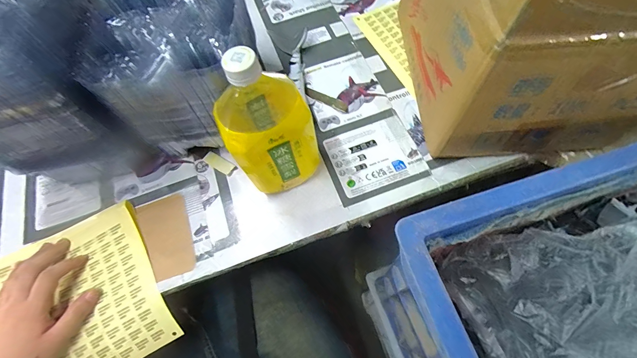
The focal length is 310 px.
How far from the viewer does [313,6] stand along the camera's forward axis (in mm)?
569

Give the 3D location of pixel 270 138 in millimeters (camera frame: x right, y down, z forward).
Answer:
(-47, -39, 302)

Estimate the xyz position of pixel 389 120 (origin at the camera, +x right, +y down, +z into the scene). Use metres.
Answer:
(0.106, -0.087, 0.460)

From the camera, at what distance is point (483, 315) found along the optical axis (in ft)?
1.326

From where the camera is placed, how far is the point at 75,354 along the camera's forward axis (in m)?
0.359

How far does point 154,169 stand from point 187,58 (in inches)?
7.42

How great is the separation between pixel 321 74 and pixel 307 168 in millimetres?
193

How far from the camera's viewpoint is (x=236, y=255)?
1.283 ft

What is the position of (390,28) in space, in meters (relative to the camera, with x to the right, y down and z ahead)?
(0.124, -0.259, 0.529)

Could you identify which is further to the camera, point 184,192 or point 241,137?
point 184,192

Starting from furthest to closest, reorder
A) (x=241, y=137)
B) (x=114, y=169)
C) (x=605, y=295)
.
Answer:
(x=114, y=169) → (x=605, y=295) → (x=241, y=137)

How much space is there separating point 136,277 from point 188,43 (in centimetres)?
28.9

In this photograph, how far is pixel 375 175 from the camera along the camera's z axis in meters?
0.426

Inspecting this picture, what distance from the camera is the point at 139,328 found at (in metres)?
0.378

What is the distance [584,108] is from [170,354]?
24.83 inches

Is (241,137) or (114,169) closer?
(241,137)

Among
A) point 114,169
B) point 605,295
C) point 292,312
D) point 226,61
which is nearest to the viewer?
point 226,61

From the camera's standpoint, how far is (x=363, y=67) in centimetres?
50.5

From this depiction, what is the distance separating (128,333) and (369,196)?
1.128 ft

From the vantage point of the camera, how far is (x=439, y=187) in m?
0.412

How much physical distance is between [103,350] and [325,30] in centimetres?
56.4

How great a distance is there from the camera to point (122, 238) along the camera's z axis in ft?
1.315
